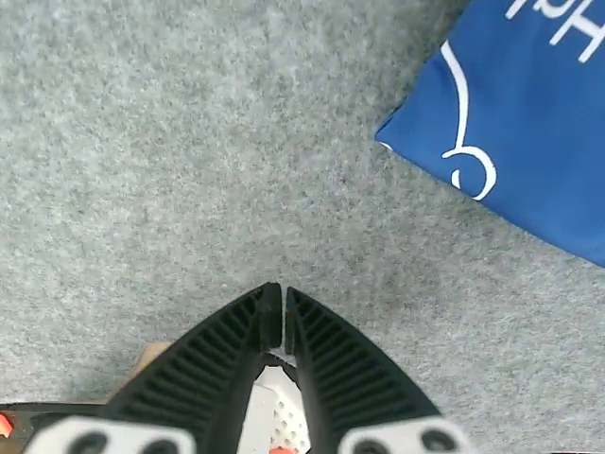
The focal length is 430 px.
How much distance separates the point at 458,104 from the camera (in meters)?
0.17

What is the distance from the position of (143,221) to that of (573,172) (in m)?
0.20

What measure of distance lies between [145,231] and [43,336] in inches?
4.18

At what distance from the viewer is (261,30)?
0.17 meters

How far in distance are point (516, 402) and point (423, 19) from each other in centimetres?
22.9

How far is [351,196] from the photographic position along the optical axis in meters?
0.20

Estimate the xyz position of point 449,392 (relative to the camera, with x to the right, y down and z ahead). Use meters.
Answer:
(0.085, 0.101, 0.262)

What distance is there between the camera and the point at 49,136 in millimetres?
195

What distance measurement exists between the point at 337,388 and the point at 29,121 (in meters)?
0.19

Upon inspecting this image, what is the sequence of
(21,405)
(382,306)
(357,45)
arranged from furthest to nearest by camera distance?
(21,405), (382,306), (357,45)

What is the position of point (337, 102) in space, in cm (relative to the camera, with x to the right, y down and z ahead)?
(1.1, -5.3, 18.2)

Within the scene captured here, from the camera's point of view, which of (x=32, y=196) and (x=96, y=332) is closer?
(x=32, y=196)

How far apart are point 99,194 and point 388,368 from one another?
172mm

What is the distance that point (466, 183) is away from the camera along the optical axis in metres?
0.18

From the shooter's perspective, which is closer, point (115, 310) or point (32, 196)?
point (32, 196)

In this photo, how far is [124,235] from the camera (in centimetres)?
21.9

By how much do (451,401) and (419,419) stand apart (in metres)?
0.21

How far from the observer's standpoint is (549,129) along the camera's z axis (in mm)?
166

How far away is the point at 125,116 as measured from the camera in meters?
0.19

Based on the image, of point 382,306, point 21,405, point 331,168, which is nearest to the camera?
point 331,168

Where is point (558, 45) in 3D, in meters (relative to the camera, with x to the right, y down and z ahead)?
(0.088, -0.064, 0.151)

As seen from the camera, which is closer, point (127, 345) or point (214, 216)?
point (214, 216)

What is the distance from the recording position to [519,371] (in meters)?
0.25
